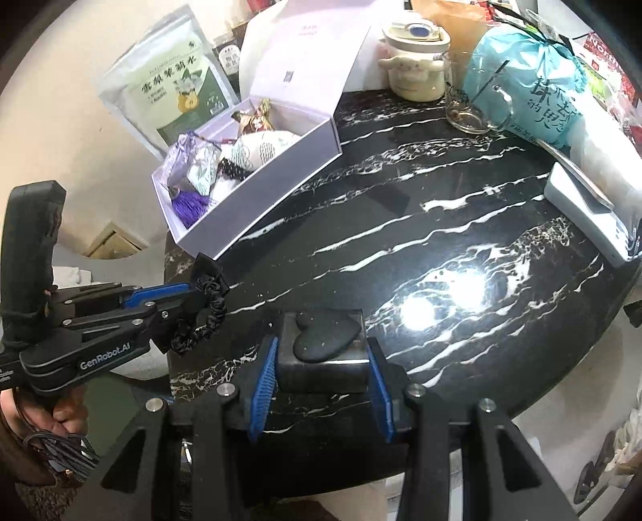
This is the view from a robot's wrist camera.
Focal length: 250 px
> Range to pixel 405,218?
~23.4 cm.
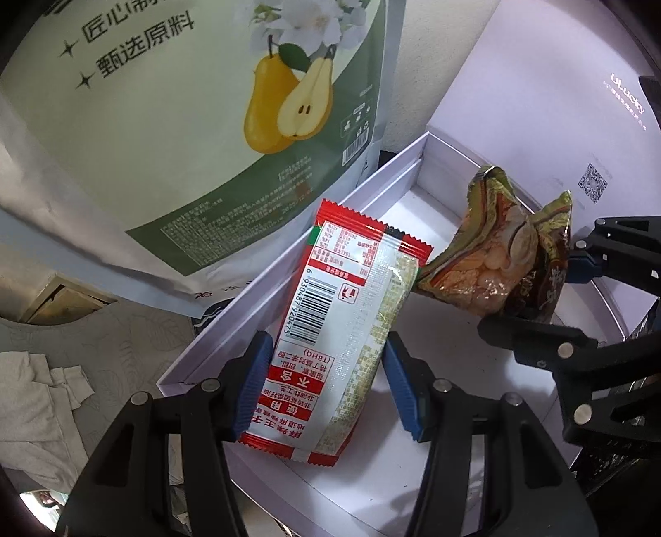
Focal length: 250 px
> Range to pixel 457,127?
~13.1 cm.
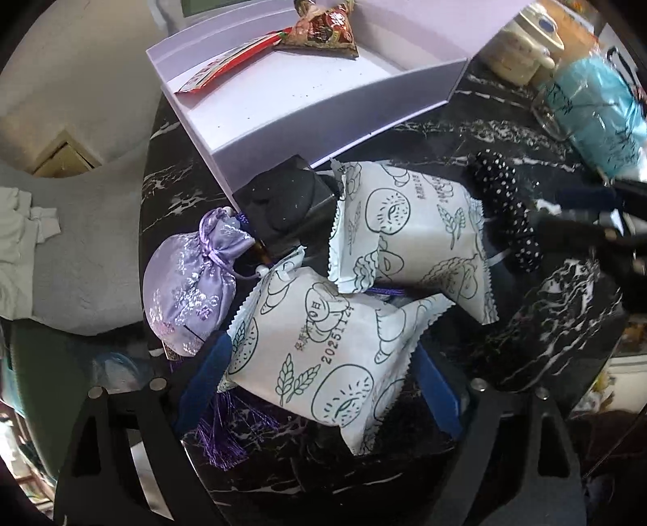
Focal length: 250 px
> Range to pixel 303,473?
~12.8 cm.
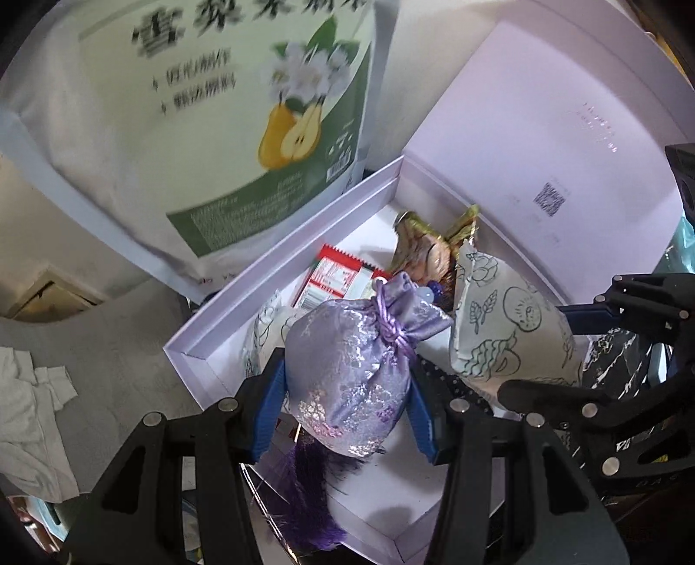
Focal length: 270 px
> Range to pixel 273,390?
~8.7 cm.
